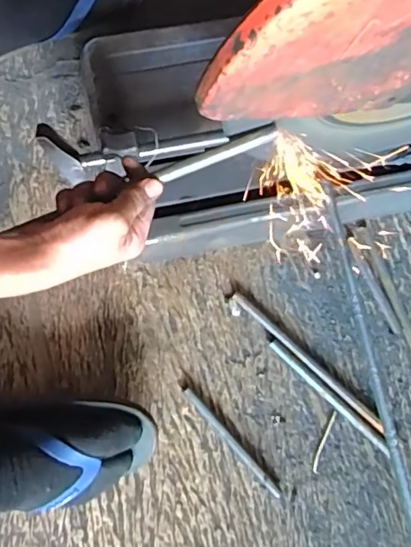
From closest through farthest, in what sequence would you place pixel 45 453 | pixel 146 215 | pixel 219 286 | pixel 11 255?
1. pixel 11 255
2. pixel 146 215
3. pixel 45 453
4. pixel 219 286

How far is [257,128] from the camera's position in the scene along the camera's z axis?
41.9 centimetres

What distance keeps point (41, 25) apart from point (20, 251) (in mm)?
370

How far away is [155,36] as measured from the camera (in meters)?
0.61

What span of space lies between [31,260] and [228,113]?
16.8 cm

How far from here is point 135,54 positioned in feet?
1.97

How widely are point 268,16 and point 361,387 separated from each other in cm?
47.2

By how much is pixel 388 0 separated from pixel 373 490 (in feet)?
1.71

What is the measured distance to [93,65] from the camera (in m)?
0.59

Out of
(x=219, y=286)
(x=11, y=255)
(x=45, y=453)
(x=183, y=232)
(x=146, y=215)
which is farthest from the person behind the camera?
(x=219, y=286)

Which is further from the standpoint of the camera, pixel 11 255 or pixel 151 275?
pixel 151 275

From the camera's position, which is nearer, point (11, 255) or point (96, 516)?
point (11, 255)

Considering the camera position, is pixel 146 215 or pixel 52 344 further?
pixel 52 344

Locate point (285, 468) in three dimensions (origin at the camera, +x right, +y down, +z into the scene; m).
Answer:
(0.088, 0.216, 0.604)

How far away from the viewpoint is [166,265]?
2.066 ft

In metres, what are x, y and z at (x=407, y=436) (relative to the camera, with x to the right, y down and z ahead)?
(0.231, 0.186, 0.630)

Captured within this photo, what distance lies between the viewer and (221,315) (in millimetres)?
627

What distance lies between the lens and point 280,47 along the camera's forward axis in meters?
0.28

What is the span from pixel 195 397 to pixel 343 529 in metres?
0.21

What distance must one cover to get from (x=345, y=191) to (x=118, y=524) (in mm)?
435

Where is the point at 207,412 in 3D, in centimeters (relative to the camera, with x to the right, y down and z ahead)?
(0.1, 15.5, 60.1)

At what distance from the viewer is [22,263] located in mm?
362

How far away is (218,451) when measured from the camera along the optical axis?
0.60 meters
